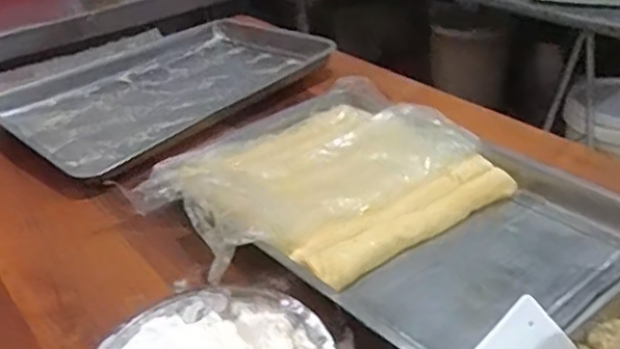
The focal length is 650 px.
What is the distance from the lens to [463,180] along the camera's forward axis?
3.012 ft

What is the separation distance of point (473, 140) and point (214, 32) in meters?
0.77

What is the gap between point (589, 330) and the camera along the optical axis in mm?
652

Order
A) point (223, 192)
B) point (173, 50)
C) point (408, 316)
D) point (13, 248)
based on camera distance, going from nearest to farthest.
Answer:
point (408, 316) < point (223, 192) < point (13, 248) < point (173, 50)

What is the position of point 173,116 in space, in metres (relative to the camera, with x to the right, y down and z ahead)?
(-0.258, -0.109, 1.232)

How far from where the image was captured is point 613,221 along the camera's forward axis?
863 mm

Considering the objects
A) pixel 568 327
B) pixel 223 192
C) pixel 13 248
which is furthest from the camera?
pixel 13 248

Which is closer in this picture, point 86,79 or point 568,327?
point 568,327

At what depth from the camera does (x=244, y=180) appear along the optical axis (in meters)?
0.91

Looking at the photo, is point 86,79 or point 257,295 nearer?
point 257,295

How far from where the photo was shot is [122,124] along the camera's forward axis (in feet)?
4.00

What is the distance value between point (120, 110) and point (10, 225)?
1.102 feet

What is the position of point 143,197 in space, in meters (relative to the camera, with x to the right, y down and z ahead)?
(-0.239, 0.034, 0.937)

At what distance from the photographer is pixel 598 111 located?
1833mm

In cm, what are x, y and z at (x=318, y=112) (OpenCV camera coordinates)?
(1.5, -10.7, 113.1)

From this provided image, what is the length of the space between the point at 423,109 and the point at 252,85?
17.10 inches

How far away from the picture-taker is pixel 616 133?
1.83 metres

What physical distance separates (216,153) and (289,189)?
0.563ft

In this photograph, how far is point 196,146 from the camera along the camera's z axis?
3.386 feet

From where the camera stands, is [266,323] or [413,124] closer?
[266,323]

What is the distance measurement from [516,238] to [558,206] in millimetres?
98

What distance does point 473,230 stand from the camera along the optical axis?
2.831 feet

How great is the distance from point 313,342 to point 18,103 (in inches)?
36.43
